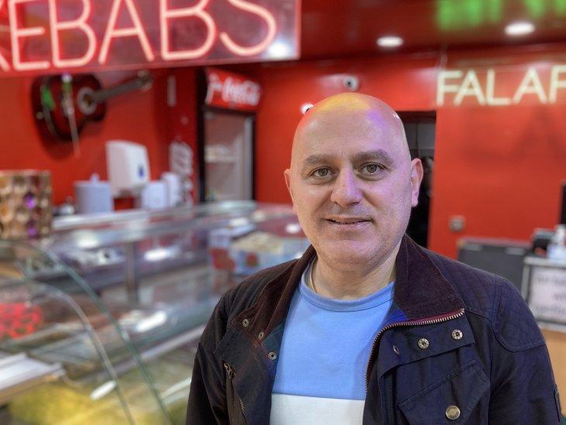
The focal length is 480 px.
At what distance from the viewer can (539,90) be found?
1243mm

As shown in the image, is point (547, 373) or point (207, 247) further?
point (207, 247)

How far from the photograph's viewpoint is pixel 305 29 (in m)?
3.38

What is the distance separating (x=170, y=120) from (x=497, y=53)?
3.81 m

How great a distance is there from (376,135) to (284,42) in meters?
0.98

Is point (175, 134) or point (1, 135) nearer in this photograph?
point (1, 135)

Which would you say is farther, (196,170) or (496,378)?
(196,170)

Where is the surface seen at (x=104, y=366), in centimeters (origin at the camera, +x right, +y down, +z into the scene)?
(-72, 63, 198)

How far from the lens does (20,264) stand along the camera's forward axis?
2130 millimetres

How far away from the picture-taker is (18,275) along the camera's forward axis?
6.88 feet

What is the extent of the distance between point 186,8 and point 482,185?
14.3 ft

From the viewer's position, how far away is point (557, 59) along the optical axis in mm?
3136

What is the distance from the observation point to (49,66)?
6.00 feet

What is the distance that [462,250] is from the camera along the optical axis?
3.25m

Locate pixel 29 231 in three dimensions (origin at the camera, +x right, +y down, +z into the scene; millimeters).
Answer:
(-1257, 92, 2419)

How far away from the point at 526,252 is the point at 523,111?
2.01m

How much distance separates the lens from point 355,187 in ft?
1.94

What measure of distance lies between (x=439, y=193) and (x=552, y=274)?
207 centimetres

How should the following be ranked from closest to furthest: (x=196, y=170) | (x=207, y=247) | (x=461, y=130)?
(x=461, y=130)
(x=207, y=247)
(x=196, y=170)

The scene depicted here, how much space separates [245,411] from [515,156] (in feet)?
16.0

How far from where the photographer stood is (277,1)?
1.40m

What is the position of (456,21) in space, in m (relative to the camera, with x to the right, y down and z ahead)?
(1.23, -1.35, 3.40)

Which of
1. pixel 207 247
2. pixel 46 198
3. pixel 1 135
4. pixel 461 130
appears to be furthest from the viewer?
pixel 1 135
